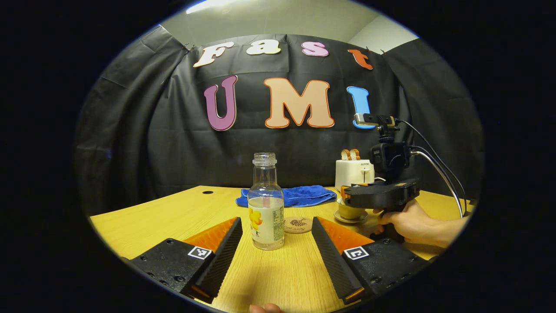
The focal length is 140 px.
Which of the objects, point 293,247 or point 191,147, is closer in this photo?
point 293,247

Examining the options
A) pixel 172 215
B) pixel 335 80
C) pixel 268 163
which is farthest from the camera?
pixel 335 80

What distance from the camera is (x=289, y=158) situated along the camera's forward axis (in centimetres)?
66.1

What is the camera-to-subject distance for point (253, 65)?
62.6 cm

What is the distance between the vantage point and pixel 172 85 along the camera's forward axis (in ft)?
2.055

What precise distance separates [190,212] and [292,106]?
0.662 m

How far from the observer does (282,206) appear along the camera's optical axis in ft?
0.707

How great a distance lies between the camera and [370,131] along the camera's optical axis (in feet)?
2.022

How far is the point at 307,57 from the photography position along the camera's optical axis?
621 millimetres

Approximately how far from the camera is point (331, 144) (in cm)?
65.8

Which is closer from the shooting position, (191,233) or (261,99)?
(191,233)

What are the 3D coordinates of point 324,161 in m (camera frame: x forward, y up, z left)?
(0.664, -0.015, -0.233)

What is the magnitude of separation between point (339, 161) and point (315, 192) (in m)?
0.211

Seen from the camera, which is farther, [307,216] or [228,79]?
[228,79]

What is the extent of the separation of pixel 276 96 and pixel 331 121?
0.310m

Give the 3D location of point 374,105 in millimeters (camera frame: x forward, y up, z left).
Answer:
(613, 356, -567)

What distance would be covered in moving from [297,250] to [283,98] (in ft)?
2.230

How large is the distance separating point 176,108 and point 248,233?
87.1 cm

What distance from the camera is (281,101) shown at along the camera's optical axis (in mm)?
630

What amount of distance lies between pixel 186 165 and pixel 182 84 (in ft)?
1.999

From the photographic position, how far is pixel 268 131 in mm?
654

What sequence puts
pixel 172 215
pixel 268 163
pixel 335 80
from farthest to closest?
pixel 335 80, pixel 172 215, pixel 268 163

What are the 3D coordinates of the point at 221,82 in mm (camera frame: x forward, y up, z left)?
(638, 495, 322)
